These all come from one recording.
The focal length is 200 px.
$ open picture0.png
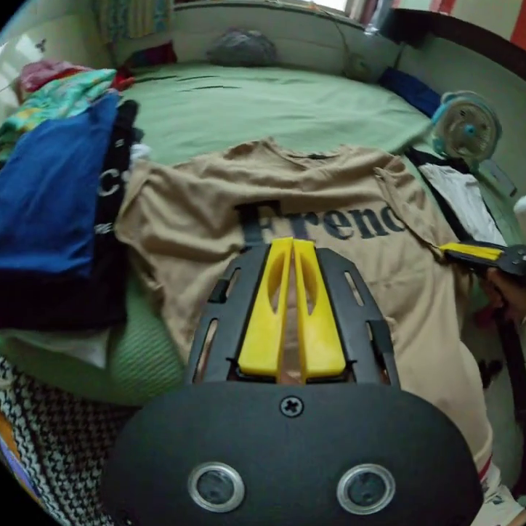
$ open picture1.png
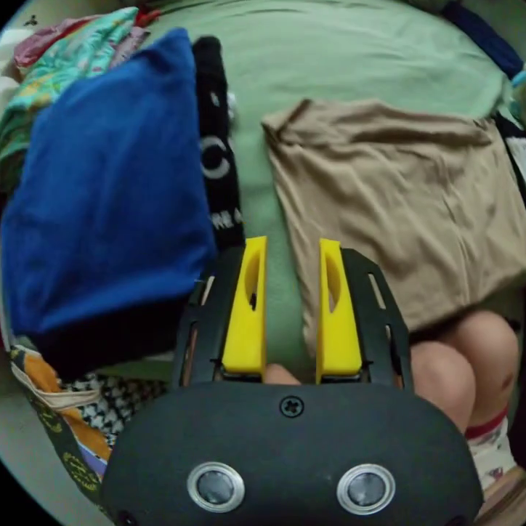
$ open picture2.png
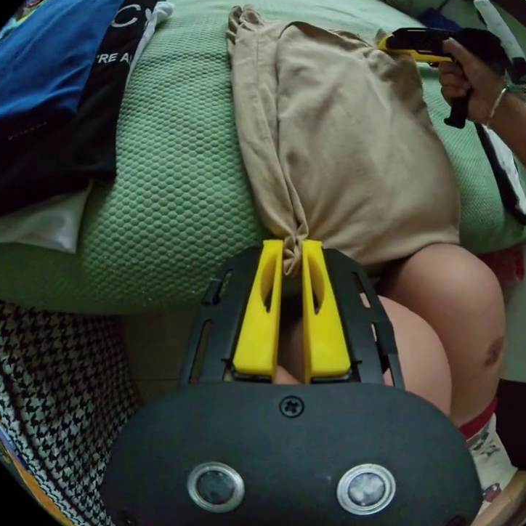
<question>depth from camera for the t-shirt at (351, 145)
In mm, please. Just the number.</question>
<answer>170</answer>
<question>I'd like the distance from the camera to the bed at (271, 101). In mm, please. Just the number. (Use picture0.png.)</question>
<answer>545</answer>
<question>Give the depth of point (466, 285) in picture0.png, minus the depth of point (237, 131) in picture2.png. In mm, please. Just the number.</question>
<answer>98</answer>
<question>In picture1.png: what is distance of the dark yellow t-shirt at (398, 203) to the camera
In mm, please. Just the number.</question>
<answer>228</answer>
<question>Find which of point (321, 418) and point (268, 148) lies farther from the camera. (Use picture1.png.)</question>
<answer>point (268, 148)</answer>
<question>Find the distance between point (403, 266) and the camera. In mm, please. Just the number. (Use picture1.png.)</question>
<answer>228</answer>
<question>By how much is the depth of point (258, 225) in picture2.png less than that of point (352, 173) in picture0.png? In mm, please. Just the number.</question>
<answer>184</answer>
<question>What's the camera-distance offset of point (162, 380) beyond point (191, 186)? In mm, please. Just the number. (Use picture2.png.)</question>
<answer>383</answer>
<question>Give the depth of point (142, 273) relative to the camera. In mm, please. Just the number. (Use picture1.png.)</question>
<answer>172</answer>
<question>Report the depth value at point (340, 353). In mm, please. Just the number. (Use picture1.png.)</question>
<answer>65</answer>
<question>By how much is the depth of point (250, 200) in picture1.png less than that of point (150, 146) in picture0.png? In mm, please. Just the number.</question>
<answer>127</answer>
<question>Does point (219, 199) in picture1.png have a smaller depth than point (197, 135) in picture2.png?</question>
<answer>no</answer>
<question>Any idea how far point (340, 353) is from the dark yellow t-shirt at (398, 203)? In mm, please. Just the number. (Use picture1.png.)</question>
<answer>251</answer>
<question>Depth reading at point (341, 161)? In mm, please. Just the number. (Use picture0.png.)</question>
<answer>379</answer>
